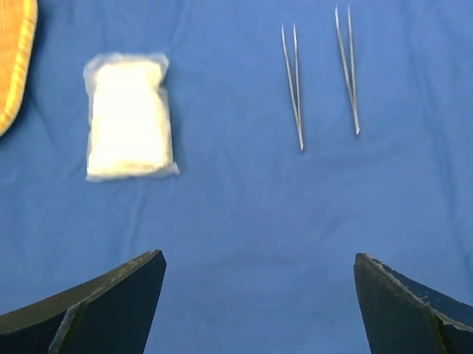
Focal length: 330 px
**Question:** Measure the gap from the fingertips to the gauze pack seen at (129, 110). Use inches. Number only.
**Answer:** 8.8

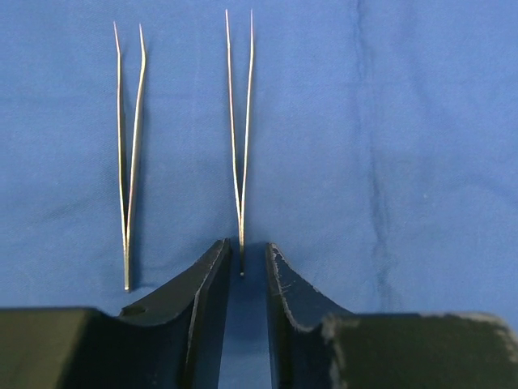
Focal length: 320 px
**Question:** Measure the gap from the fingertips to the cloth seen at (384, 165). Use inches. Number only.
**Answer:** 3.1

